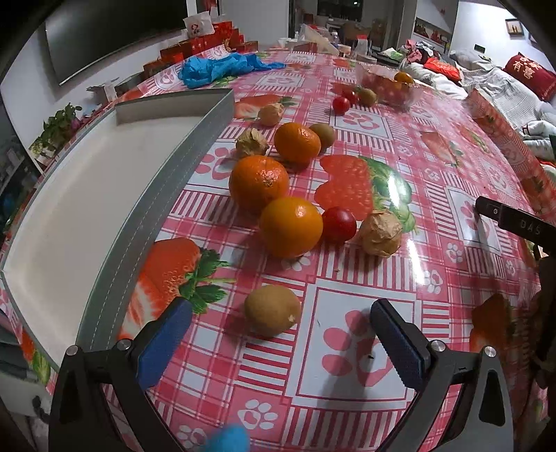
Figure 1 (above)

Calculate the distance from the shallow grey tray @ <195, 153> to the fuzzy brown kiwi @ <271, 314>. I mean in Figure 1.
14.1 centimeters
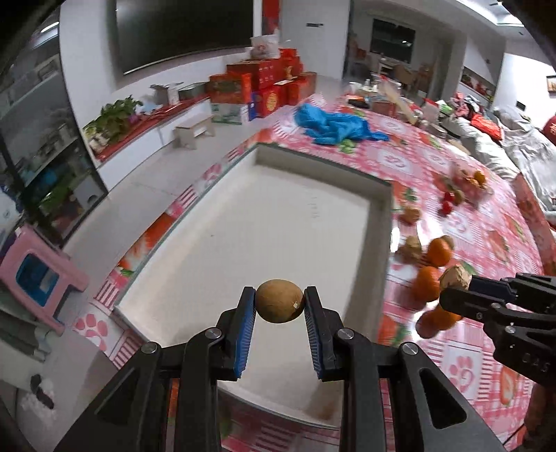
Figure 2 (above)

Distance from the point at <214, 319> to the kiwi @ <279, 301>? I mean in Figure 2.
10.4 centimeters
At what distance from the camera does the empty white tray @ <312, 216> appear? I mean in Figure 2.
26.1 centimeters
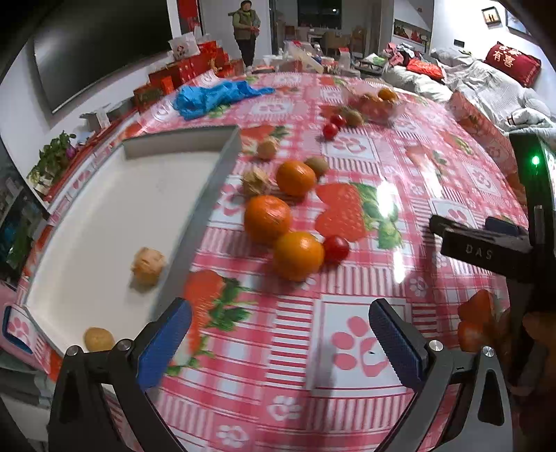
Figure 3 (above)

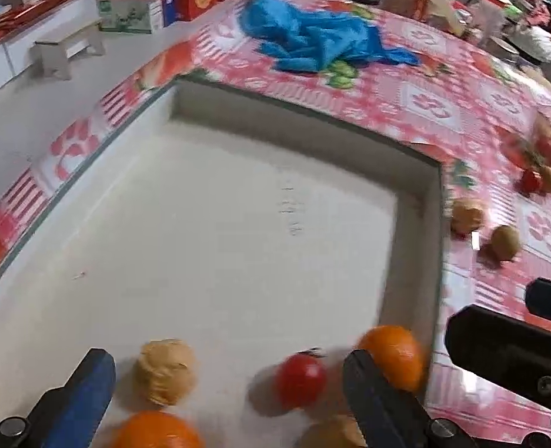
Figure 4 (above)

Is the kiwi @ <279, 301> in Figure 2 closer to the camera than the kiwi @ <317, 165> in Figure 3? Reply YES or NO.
YES
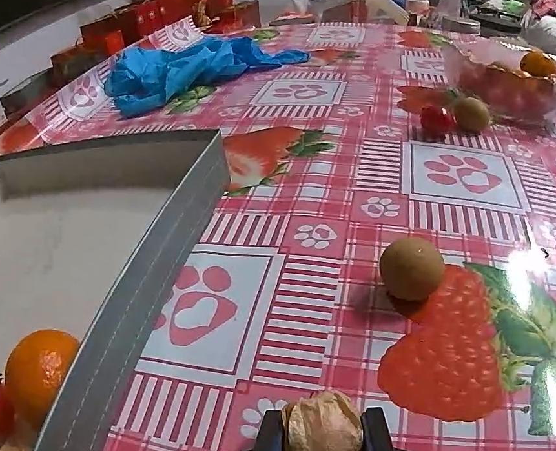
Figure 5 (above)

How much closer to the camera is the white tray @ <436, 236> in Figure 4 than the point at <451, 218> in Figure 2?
7.4 centimeters
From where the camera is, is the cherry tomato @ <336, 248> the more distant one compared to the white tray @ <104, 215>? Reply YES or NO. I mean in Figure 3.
NO
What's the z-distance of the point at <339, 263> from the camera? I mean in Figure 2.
22.1 centimeters
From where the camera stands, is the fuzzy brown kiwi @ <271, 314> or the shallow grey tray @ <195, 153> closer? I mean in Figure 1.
The fuzzy brown kiwi
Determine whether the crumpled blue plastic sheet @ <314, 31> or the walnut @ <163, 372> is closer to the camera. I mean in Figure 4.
The walnut
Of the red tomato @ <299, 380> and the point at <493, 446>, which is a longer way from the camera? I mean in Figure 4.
The red tomato @ <299, 380>
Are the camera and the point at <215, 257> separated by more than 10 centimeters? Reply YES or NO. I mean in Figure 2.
YES
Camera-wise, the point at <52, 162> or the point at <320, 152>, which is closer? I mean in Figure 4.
The point at <52, 162>
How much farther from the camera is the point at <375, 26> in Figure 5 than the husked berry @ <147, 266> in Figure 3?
40.3 centimeters
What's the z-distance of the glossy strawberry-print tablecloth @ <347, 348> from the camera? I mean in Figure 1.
10.0 centimeters
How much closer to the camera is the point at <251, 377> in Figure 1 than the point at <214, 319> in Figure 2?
8.6 centimeters
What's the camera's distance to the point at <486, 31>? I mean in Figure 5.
65.6 centimeters
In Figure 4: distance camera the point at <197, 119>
27.3 centimeters
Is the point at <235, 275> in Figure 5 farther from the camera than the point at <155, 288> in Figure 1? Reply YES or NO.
YES
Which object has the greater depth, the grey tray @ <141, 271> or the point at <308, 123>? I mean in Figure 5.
The point at <308, 123>
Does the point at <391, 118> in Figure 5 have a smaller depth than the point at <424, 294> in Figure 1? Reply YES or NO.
NO
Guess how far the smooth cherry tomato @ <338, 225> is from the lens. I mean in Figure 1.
12.3 centimeters
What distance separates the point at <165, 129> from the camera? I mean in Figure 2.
129.0 centimeters
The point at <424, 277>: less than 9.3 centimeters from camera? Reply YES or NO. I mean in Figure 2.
NO
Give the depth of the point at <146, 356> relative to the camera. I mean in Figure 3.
5.9 centimeters
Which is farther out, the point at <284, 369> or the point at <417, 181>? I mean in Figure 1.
The point at <417, 181>
